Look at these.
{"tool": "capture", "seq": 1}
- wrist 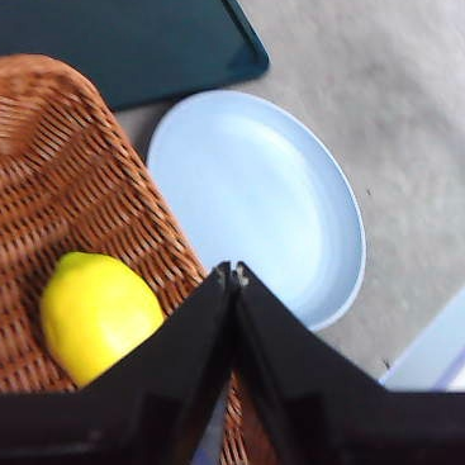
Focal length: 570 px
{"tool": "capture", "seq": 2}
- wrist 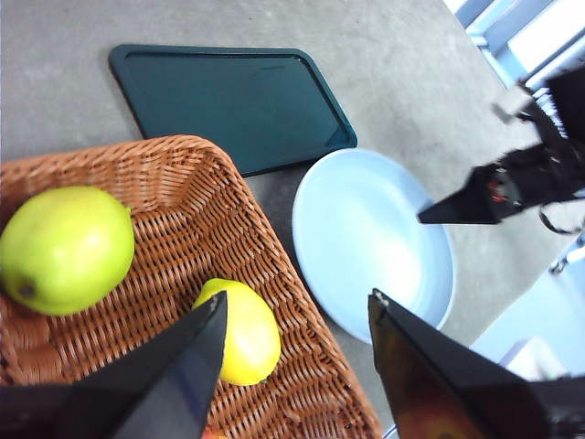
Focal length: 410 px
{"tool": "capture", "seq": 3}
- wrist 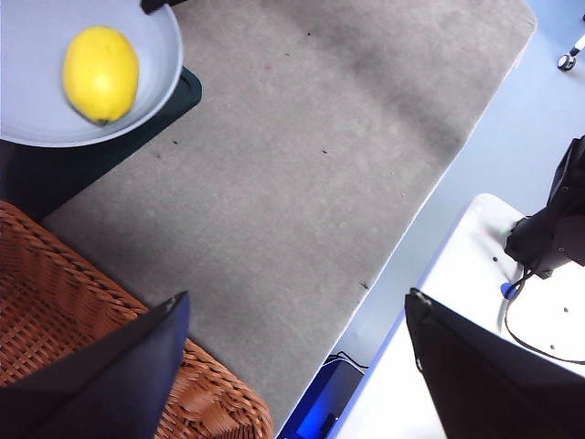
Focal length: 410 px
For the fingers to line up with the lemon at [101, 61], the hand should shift 180 mm to the left.
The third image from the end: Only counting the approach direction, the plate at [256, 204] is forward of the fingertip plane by 313 mm.
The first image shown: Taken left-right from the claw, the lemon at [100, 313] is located 65 mm to the left.
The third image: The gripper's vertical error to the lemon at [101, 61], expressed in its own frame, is 75 mm up.
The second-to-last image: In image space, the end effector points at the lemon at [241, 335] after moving down.
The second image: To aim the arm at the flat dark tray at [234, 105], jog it 73 mm to the left and 29 mm up.
